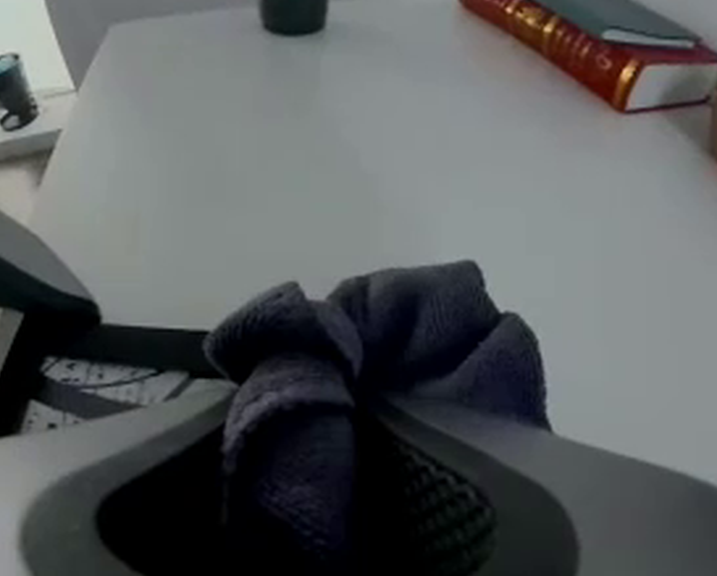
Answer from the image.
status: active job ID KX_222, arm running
Distance from camera: which is greater, the dark cloth at (374,345) or the spot at pixel (418,40)?
The spot at pixel (418,40)
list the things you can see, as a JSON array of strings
["cloth", "gripper", "white table", "red book with gold spine", "dark greenish book or cover", "dark round container", "dark mug"]
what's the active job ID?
The active job ID is KX_222.
The spot at pixel (505,219) is how far from the camera?
About 212mm
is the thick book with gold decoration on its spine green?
No, it's red.
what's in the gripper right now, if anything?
a dark purplish-grey cloth
